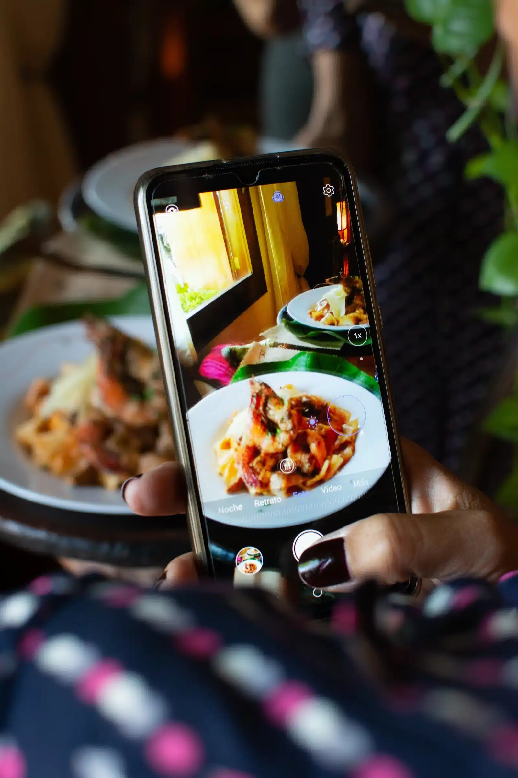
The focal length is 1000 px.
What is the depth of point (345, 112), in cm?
112.2
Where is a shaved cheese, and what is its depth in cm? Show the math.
Position in the image: (71, 389)
Edges: (43, 418), (96, 355)
Apparent size = √((96 − 43)² + (418 − 355)²) = 82 px
Physical size ≈ 6.3 cm
Depth = focal length × physical size / apparent size = 1000 × 6.3 / 82 = 76.8 cm
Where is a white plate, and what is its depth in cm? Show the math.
Position in the image: (128, 170)
Edges: (83, 195), (288, 141)
Apparent size = √((288 − 83)² + (195 − 141)²) = 212 px
Physical size ≈ 20.4 cm
Depth = focal length × physical size / apparent size = 1000 × 20.4 / 212 = 96.2 cm
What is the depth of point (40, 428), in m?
0.74
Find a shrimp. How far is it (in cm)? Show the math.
Position in the image: (123, 374)
Edges: (102, 319), (142, 426)
Apparent size = √((142 − 102)² + (426 − 319)²) = 114 px
Physical size ≈ 8.5 cm
Depth = focal length × physical size / apparent size = 1000 × 8.5 / 114 = 74.6 cm
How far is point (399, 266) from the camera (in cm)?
114.4
